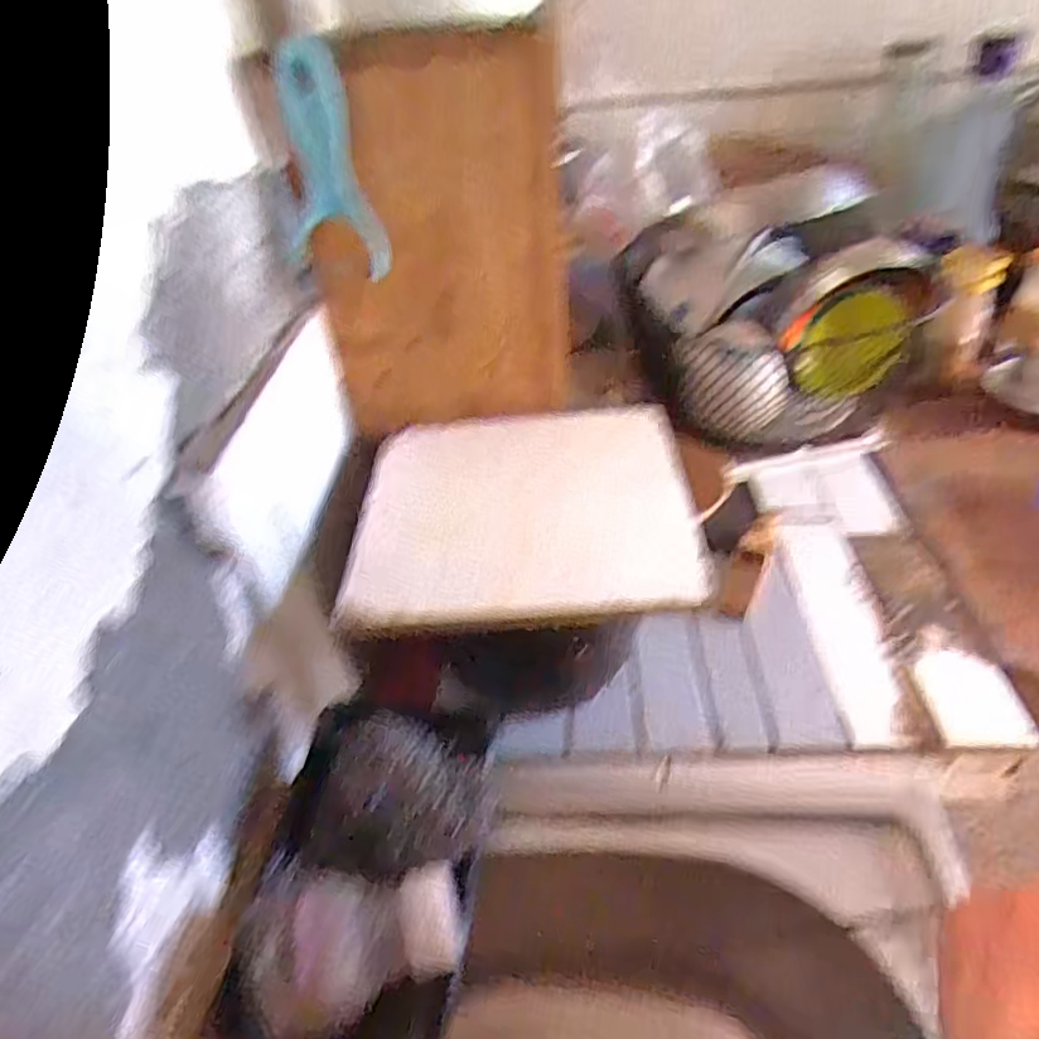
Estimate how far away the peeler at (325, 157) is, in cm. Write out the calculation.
Opposite edges: (286, 38), (305, 263)
Actual size ≈ 13.5 cm
Size in the image = √((305 − 286)² + (263 − 38)²) = 226 px
Focal length ≈ 700 px
Depth = focal length × actual size / size in the image = 700 × 13.5 / 226 = 41.8 cm
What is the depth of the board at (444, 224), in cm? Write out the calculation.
Opposite edges: (423, 29), (442, 424)
Actual size ≈ 25.9 cm
Size in the image = √((442 − 423)² + (424 − 29)²) = 395 px
Depth = focal length × actual size / size in the image = 700 × 25.9 / 395 = 45.9 cm
